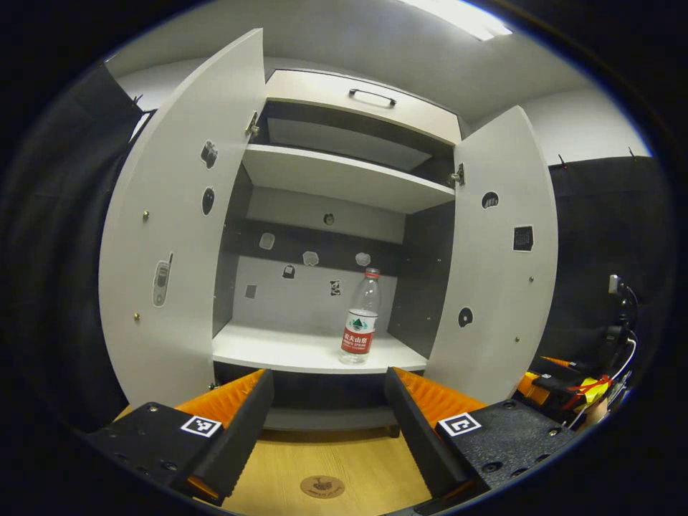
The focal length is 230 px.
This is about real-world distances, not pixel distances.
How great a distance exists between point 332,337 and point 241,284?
1.029ft

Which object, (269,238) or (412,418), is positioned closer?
(412,418)

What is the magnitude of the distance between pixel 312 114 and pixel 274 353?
24.73 inches

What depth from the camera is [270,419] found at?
0.369 meters

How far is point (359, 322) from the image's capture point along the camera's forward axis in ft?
1.382

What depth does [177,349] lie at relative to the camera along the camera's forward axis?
0.638 ft

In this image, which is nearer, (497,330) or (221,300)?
(497,330)

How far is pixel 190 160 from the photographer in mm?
178

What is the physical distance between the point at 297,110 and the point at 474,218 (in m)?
0.485

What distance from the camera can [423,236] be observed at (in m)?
0.611

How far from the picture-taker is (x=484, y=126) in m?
0.359

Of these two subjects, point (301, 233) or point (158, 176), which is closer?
point (158, 176)

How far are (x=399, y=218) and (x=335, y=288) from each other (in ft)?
1.077

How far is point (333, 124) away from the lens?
19.50 inches

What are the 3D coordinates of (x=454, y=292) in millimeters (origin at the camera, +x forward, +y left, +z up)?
(433, -231, -81)

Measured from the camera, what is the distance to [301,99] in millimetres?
393

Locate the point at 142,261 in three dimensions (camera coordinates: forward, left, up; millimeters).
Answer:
(134, 163, -2)
